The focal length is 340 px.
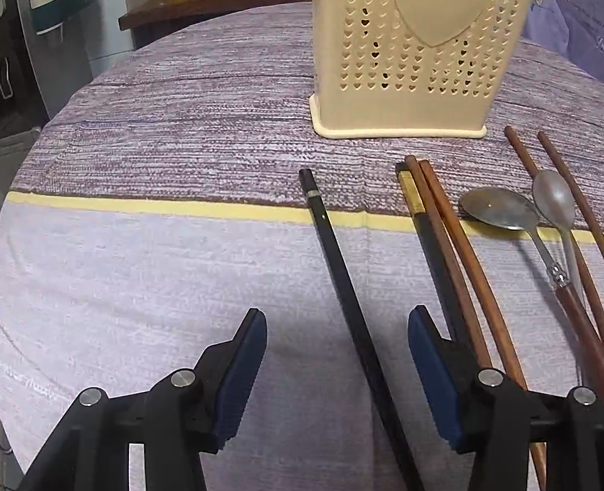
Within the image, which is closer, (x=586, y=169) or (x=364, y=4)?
(x=364, y=4)

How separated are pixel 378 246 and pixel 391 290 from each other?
0.03 meters

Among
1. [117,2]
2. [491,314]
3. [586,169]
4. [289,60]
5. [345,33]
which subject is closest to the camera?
[491,314]

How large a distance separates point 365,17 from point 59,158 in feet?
0.82

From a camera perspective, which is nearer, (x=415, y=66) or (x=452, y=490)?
(x=452, y=490)

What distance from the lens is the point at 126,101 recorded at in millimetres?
266

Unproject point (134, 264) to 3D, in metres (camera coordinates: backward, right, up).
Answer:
(-0.157, -0.087, -0.011)

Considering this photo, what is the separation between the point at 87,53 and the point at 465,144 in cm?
101.3

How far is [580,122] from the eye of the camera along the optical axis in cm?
24.3

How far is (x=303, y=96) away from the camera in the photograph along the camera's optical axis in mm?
249

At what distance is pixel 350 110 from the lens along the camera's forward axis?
0.652 feet

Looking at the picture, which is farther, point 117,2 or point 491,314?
point 117,2

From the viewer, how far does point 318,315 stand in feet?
0.46

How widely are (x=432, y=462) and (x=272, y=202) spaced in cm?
14.6

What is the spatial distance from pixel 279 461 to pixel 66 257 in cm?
15.7

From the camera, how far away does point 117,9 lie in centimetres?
61.3

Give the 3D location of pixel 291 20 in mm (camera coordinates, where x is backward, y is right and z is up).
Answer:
(-391, -22, 312)

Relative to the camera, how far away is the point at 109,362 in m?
0.12

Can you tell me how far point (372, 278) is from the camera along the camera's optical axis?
149 mm

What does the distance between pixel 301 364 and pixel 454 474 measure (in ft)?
0.25

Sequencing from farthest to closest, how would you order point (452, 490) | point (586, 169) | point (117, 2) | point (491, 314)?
point (117, 2), point (586, 169), point (491, 314), point (452, 490)

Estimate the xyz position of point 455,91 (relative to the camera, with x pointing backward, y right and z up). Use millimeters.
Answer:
(-187, 100, 102)

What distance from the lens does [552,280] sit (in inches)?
5.01
